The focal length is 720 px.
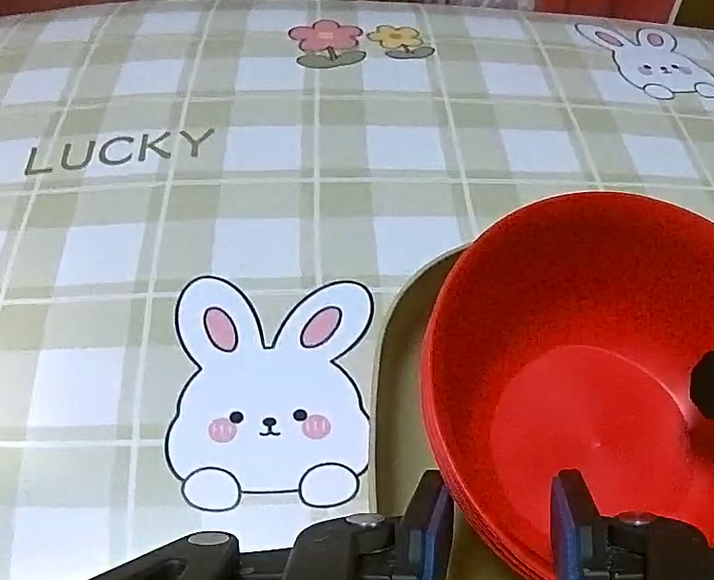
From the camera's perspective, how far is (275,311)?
25.1 centimetres

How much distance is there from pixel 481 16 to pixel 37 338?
11.84 inches

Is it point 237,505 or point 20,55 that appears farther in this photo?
point 20,55

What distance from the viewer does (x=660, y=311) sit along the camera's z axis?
7.91 inches

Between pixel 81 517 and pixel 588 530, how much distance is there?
0.159 meters

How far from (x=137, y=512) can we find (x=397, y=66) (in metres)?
0.249

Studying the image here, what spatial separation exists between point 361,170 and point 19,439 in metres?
0.172

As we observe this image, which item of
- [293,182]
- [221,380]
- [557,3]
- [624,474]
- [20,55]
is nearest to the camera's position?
[624,474]

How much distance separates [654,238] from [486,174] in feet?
0.374

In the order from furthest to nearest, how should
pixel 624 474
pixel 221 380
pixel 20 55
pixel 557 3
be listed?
pixel 557 3 → pixel 20 55 → pixel 221 380 → pixel 624 474

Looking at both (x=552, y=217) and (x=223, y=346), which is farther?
(x=223, y=346)

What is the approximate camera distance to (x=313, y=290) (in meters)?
0.258

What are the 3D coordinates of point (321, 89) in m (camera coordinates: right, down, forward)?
(-0.019, -0.096, 0.337)

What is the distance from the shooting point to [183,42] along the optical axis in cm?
36.3

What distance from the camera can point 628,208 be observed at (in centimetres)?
19.5

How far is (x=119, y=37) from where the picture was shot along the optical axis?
14.47 inches

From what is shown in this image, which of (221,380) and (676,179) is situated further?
(676,179)

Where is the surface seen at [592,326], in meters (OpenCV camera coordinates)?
(0.069, 0.011, 0.204)

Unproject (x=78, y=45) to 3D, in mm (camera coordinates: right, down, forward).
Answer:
(-160, -134, 364)

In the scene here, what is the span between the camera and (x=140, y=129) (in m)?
0.314

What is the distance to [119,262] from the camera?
0.263 metres

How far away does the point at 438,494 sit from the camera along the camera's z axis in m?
0.122

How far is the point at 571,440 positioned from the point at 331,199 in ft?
0.471
